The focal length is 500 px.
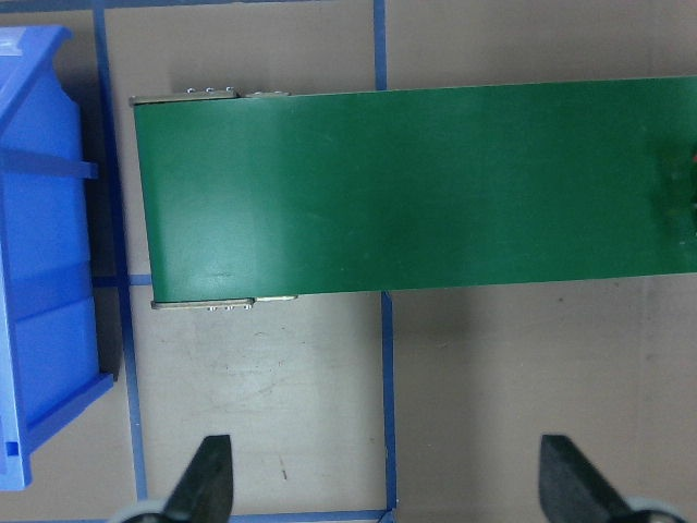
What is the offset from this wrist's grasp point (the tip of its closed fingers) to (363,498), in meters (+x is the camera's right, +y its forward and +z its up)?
(-0.002, 0.326, -0.171)

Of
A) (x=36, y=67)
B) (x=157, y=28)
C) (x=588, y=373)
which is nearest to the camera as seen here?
(x=36, y=67)

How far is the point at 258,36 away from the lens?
1.434ft

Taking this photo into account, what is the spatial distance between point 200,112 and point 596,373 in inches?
16.43

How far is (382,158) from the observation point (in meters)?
0.379

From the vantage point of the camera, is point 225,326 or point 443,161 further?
point 225,326

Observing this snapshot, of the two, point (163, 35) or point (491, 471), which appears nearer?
point (163, 35)

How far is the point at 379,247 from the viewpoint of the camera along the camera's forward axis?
1.266ft

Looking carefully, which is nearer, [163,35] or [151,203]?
[151,203]

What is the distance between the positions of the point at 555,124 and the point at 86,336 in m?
0.428

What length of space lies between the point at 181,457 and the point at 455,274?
31.4 cm

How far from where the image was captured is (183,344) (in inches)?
18.40

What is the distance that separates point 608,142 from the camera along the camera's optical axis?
0.381 metres

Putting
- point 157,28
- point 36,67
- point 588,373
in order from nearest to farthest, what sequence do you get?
point 36,67, point 157,28, point 588,373

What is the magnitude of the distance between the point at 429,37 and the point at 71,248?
0.354m

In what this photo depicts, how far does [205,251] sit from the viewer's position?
1.264ft

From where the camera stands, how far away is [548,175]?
15.08 inches

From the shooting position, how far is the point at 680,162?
38.5cm

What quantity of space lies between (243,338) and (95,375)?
0.448ft

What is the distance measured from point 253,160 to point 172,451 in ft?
0.960

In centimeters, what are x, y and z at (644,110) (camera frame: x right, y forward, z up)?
(22.0, 37.9, 11.3)

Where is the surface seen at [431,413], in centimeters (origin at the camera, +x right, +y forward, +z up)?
(7.4, 47.7, -14.5)

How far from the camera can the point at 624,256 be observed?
390mm

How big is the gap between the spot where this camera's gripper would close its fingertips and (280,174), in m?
0.260

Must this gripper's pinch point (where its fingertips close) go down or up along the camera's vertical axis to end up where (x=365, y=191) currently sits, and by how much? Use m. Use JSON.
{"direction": "up", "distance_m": 0.111}

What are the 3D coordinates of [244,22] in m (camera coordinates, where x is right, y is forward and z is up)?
(-0.094, 0.436, 0.206)

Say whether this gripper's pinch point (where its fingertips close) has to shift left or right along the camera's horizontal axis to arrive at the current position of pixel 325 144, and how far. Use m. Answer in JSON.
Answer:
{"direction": "left", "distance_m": 0.033}
